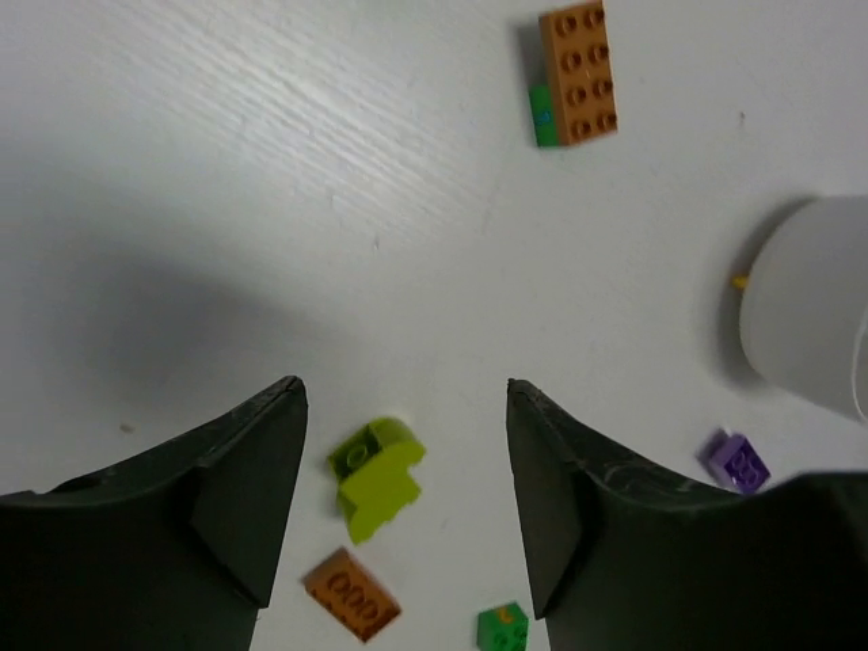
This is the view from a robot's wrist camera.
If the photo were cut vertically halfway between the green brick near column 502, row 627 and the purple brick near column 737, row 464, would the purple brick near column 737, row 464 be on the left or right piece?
Right
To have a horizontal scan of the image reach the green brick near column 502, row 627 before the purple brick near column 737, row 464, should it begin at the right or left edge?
Left
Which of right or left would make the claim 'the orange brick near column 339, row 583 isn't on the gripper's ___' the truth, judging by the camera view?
Right
